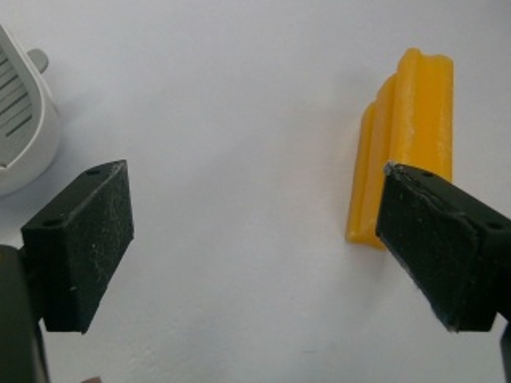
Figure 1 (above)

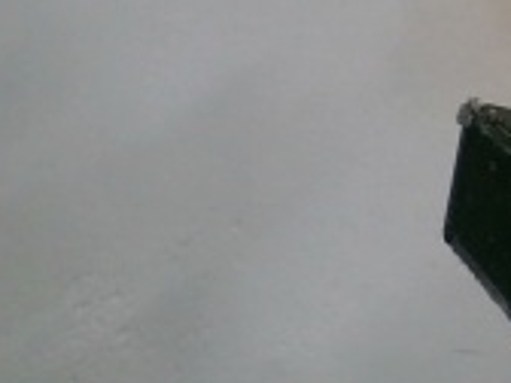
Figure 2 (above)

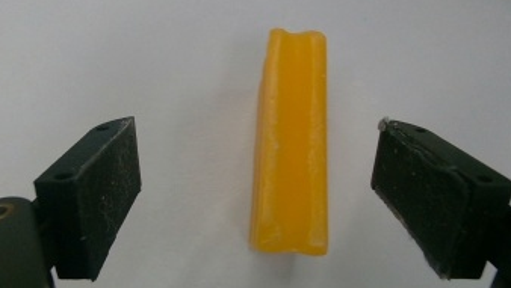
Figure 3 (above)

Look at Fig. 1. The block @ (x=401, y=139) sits 19.1 cm from the camera.
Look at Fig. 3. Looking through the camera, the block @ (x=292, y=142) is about 15.2 cm away.
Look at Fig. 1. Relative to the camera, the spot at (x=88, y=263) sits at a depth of 7.8 cm.
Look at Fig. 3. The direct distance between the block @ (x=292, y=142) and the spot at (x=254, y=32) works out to 12.3 cm.
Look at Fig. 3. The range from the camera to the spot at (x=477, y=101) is 24.1 cm.
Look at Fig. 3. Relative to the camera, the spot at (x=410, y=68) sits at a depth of 24.4 cm.
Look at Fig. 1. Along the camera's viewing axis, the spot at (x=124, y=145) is 24.1 cm out.
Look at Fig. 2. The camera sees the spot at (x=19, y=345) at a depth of 15.1 cm.
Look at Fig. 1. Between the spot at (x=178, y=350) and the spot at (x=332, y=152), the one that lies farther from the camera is the spot at (x=332, y=152).
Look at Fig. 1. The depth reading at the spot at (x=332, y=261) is 22.6 cm.
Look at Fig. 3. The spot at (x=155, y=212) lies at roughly 20.1 cm from the camera.
